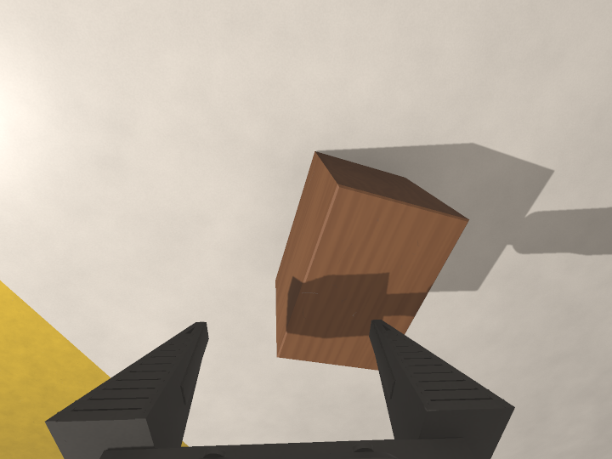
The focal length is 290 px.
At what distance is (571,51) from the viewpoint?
153 mm

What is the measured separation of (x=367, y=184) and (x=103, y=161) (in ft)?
0.446

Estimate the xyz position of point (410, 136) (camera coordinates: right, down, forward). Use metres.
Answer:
(0.059, -0.052, 0.163)

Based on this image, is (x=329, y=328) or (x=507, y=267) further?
(x=507, y=267)

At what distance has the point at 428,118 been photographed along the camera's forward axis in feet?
0.525

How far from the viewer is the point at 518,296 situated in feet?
0.736

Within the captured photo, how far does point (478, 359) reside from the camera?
0.251m

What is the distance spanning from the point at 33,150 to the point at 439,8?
0.210 m

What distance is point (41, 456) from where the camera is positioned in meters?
1.412

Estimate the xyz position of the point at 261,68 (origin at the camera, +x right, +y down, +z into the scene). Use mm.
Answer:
(-22, -78, 142)

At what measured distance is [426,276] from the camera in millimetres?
126

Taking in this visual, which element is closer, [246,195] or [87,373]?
[246,195]

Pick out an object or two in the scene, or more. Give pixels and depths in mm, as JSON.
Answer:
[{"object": "block", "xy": [357, 260], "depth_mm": 118}]

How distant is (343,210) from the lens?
0.355 feet

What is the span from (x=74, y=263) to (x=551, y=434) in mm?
474

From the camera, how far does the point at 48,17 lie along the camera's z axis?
4.94 inches

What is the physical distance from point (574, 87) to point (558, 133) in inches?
0.95
